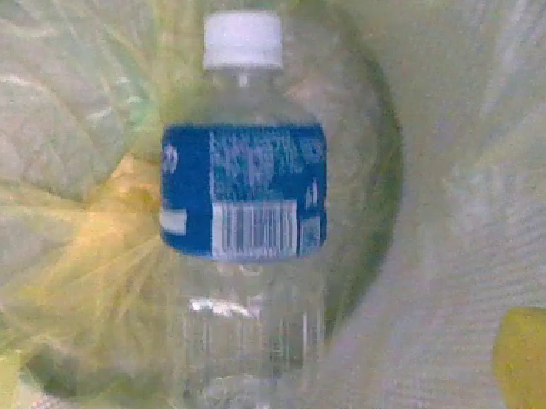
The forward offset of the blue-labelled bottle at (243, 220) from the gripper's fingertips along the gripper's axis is 9 cm.
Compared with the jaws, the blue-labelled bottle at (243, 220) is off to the right.
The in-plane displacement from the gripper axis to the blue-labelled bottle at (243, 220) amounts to 1 cm to the right and 4 cm down.
